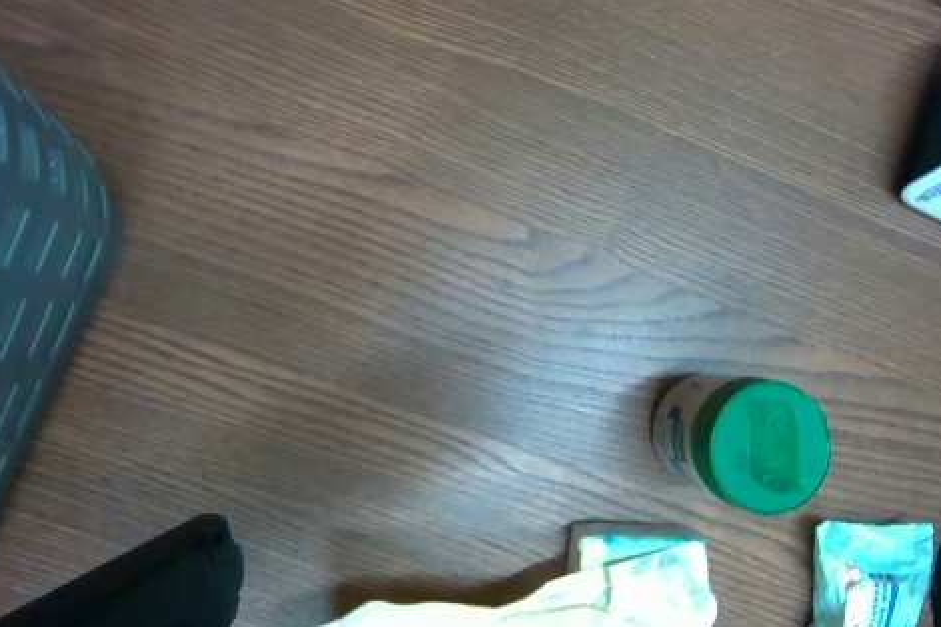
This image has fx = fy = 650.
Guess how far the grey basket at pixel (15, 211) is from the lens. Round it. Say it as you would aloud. twenty-two centimetres
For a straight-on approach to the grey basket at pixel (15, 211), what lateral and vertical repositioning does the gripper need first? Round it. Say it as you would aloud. left nineteen centimetres and up one centimetre
